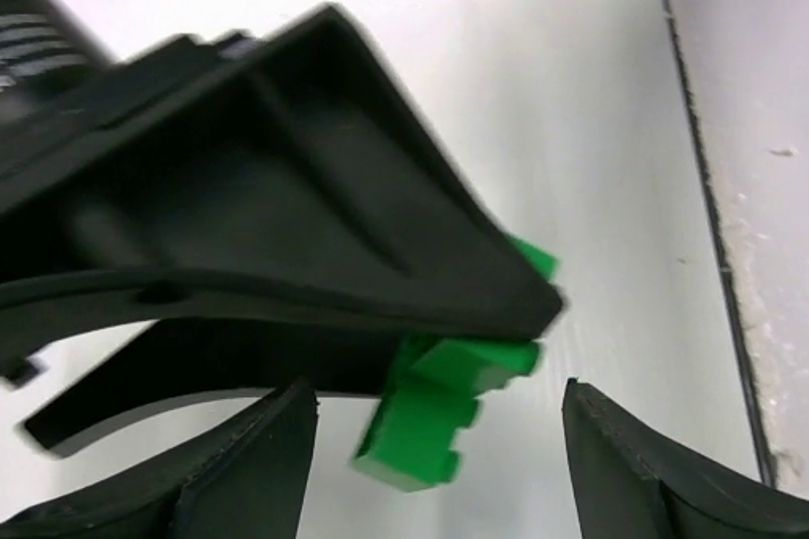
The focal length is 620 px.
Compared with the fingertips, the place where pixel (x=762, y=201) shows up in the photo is higher.
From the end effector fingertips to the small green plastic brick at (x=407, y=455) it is 1.8cm.
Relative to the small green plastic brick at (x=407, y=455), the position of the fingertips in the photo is higher.
